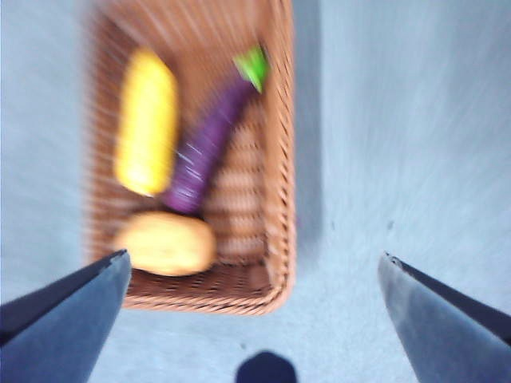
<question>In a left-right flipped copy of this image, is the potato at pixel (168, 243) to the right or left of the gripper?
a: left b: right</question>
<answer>b</answer>
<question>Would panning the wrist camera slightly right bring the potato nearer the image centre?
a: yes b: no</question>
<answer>b</answer>
